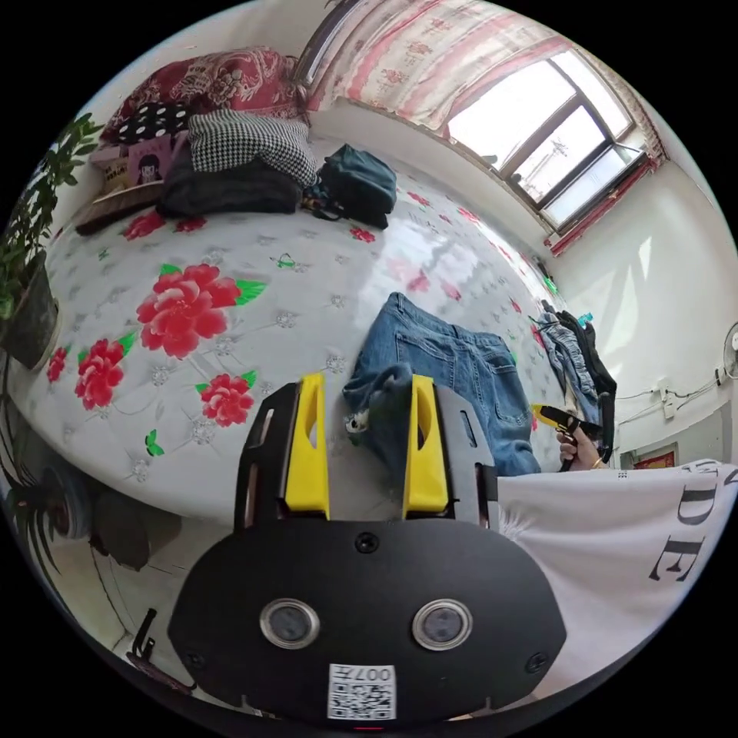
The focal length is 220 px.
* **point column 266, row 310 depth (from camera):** 37.7 centimetres
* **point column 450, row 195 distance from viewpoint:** 141.3 centimetres
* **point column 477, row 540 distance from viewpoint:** 4.5 centimetres
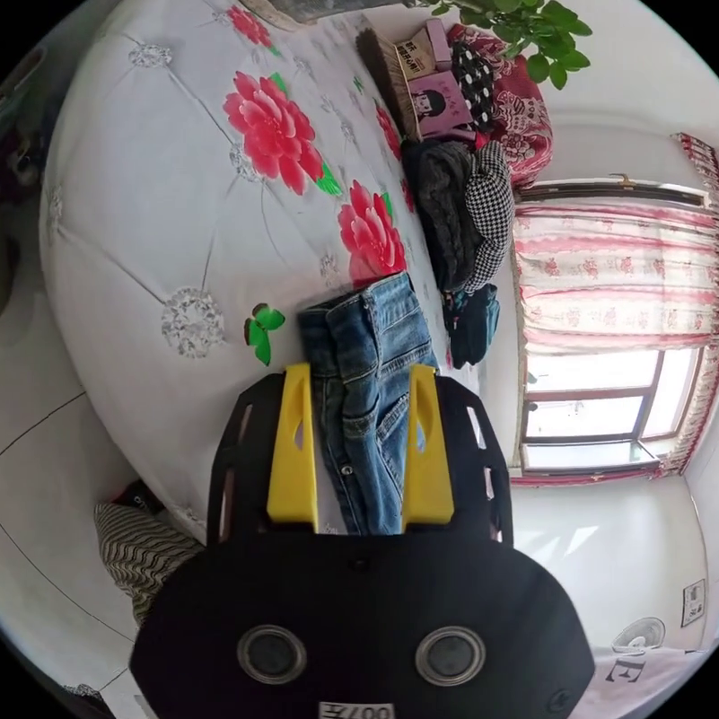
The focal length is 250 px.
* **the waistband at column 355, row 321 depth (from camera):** 16.5 centimetres
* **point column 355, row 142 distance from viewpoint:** 30.1 centimetres
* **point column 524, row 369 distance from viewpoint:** 213.8 centimetres
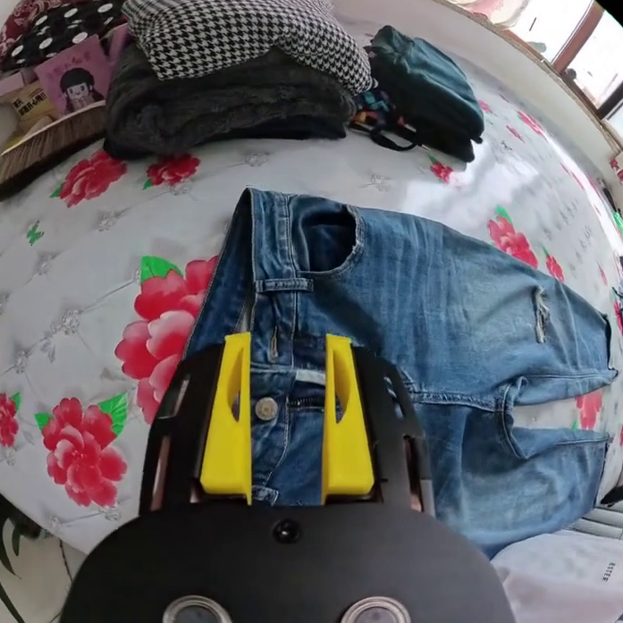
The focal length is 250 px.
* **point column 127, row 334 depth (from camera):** 24.8 centimetres
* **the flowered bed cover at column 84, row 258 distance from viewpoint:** 26.4 centimetres
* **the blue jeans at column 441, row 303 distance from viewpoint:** 31.0 centimetres
